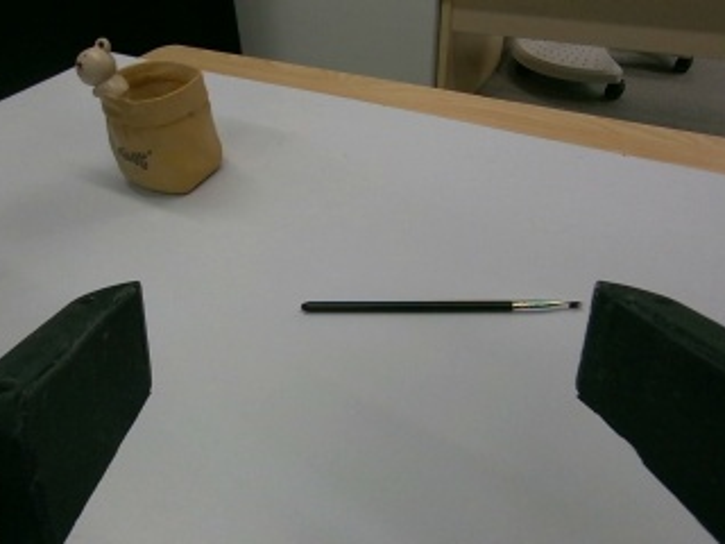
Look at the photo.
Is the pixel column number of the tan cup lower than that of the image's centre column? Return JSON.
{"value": "yes"}

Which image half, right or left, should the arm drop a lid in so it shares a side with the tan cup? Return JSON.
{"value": "left"}

